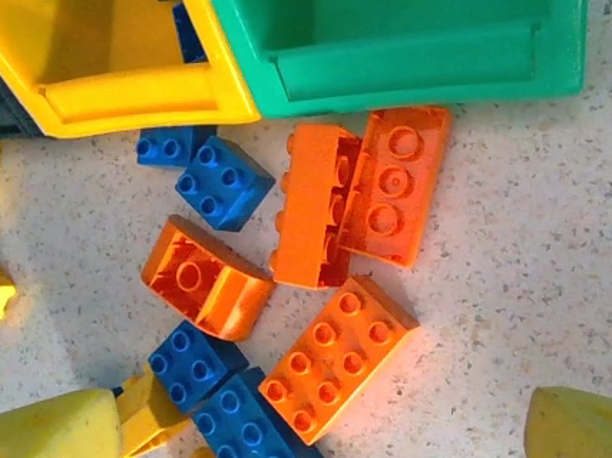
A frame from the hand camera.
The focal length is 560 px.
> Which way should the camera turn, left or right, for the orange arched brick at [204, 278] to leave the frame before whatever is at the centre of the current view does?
right
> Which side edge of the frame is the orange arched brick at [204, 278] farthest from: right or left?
right
